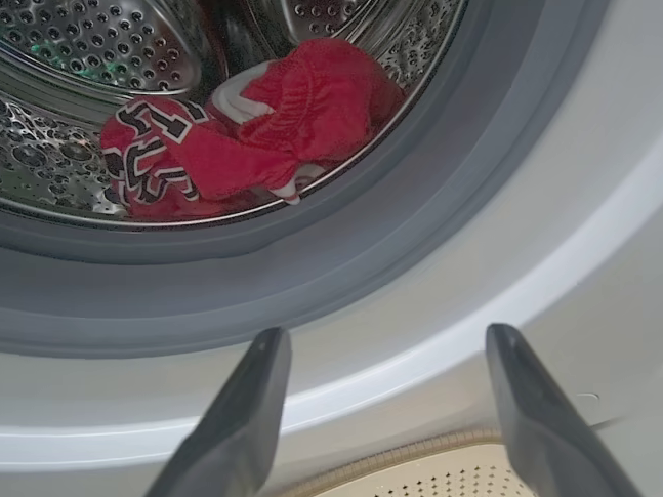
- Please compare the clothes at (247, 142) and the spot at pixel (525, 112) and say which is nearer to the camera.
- The spot at pixel (525, 112)
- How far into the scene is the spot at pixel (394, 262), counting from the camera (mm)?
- About 231 millimeters
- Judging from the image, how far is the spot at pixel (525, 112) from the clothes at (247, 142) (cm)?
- About 14 centimeters
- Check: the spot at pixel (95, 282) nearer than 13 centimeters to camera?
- No
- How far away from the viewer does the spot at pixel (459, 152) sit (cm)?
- About 20 centimeters
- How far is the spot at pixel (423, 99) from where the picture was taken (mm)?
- About 227 millimeters
